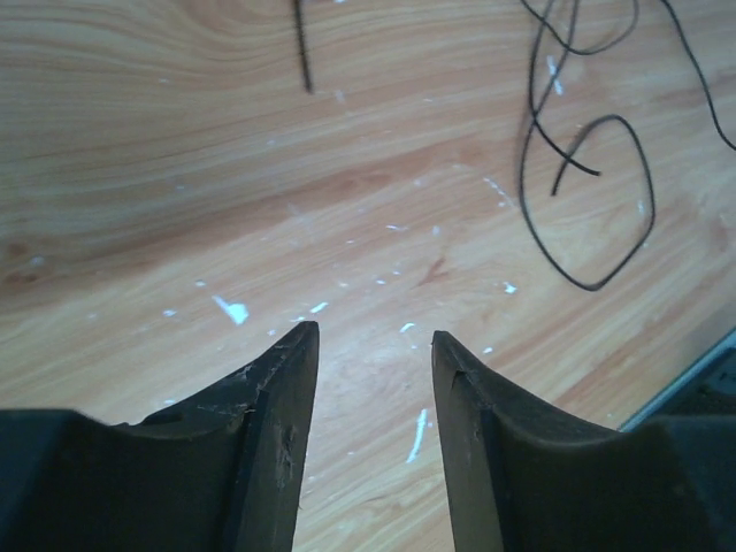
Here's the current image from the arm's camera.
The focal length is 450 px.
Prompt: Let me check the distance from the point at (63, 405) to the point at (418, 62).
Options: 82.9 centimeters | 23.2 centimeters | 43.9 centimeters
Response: 23.2 centimeters

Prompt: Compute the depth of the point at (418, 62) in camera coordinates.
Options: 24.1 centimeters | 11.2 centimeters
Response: 24.1 centimeters

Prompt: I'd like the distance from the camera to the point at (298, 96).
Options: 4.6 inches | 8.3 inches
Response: 8.3 inches

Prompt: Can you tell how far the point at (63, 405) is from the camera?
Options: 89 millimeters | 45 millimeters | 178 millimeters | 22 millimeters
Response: 178 millimeters

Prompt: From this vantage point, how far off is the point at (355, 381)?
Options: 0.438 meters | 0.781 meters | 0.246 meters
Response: 0.246 meters

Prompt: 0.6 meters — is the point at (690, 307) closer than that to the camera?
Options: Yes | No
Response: Yes

